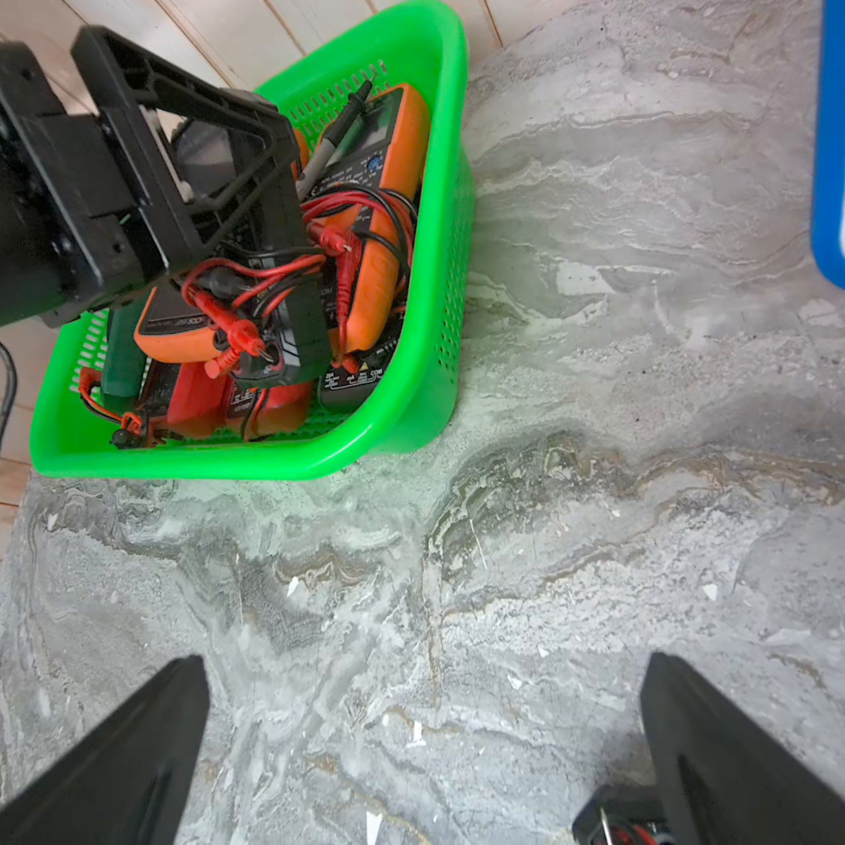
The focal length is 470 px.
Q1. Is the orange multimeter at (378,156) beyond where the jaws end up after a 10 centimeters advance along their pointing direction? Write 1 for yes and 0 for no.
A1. 1

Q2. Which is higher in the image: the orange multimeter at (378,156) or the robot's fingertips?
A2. The orange multimeter at (378,156) is higher in the image.

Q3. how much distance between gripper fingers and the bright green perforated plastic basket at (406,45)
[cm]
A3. From the end effector fingertips to the bright green perforated plastic basket at (406,45) it is 32.6 centimeters.

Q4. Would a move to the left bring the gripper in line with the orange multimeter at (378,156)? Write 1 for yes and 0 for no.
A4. 1

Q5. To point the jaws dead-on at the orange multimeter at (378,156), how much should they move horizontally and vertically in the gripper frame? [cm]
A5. The in-plane displacement from the gripper axis to the orange multimeter at (378,156) amounts to 3.2 centimeters left and 9.1 centimeters up.

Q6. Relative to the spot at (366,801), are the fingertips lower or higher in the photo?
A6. The fingertips are higher in the photo.

